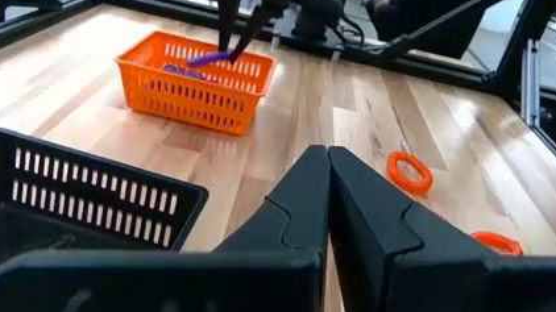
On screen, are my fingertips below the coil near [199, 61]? yes
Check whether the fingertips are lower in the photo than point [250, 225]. no
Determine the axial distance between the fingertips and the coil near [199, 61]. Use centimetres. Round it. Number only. 36
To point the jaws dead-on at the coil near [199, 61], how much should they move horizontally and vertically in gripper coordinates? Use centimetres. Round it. left by 12, then down by 7
